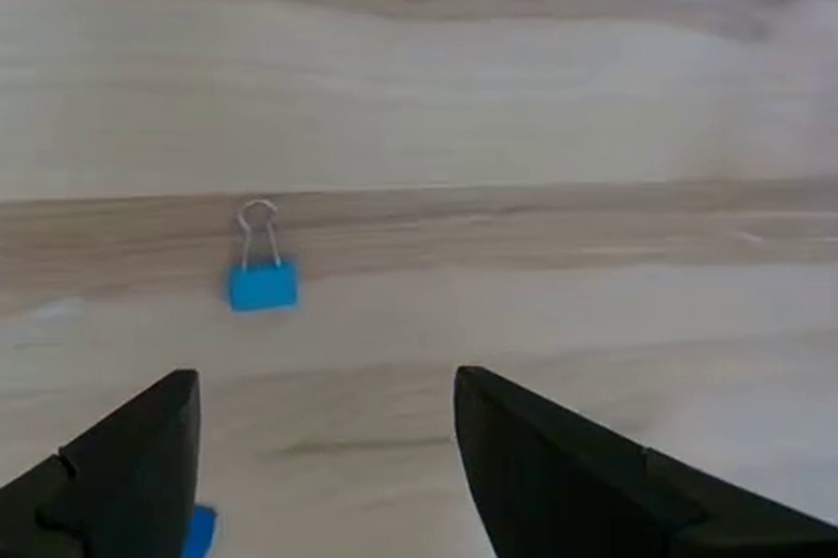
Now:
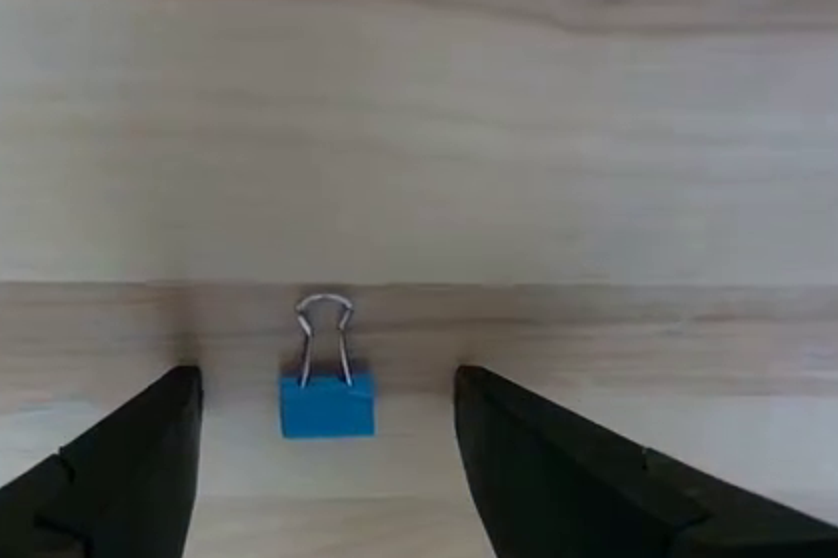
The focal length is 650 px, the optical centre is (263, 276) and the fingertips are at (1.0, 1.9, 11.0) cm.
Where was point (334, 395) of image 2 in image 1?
[268, 276]
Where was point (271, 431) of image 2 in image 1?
[223, 307]
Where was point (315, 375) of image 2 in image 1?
[253, 261]
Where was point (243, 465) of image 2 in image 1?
[204, 336]
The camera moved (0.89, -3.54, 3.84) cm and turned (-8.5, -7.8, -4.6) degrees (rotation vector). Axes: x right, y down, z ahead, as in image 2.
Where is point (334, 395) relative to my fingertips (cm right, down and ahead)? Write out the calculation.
Match in image 1: (268, 276)
Lens distortion: small
With the camera's turn undone = (268, 276) rotated by (8.5, 7.8, 4.6) degrees = (362, 182)
Parallax in y = 182 - 395 = -213 px
Pixels from centre = 182 - 276 = -94 px
Depth = (focal length × move down - pixels from centre × move ahead) / parallax = (650 × (-3.54) - (-94) × 3.84) / (-213) = (-2301 - (-360.96)) / (-213) = -1940.04 / (-213) = 9.1 cm
Right of the camera = (x - centre x) × depth / focal length = (334 - 263) × 9.1 / 650 = 1.0 cm
Down from the camera = (y - centre y) × depth / focal length = (395 - 276) × 9.1 / 650 = 1.7 cm
Offset = (right, down, depth) - fingertips = (1.0, 1.7, 9.1) - (1.0, 1.9, 11.0) = (0.0, -0.2, -1.9) cm
Would closing now pinch that exact spot? yes
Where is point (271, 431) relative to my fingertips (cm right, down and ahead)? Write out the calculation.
Match in image 1: (223, 307)
Lens distortion: small
With the camera's turn undone = (223, 307) rotated by (8.5, 7.8, 4.6) degrees = (313, 211)
Parallax in y = 211 - 431 = -220 px
Pixels from centre = 211 - 276 = -65 px
Depth = (focal length × move down - pixels from centre × move ahead) / parallax = (650 × (-3.54) - (-65) × 3.84) / (-220) = (-2301 - (-249.6)) / (-220) = -2051.4 / (-220) = 9.3 cm
Right of the camera = (x - centre x) × depth / focal length = (271 - 263) × 9.3 / 650 = 0.1 cm
Down from the camera = (y - centre y) × depth / focal length = (431 - 276) × 9.3 / 650 = 2.2 cm
Offset = (right, down, depth) - fingertips = (0.1, 2.2, 9.3) - (1.0, 1.9, 11.0) = (-0.9, 0.3, -1.7) cm
Would closing now pinch that exact spot? yes
